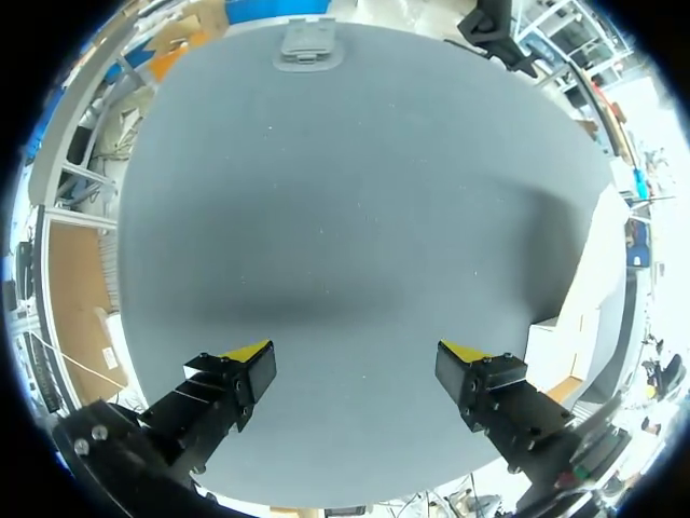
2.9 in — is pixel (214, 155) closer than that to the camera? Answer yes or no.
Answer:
No
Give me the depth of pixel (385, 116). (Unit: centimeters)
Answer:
About 19.0 cm
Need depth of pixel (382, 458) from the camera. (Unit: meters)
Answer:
About 0.195 m
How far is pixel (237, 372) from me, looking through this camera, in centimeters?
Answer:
About 6.9 cm
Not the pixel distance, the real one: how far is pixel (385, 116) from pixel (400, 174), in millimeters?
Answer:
About 68 mm
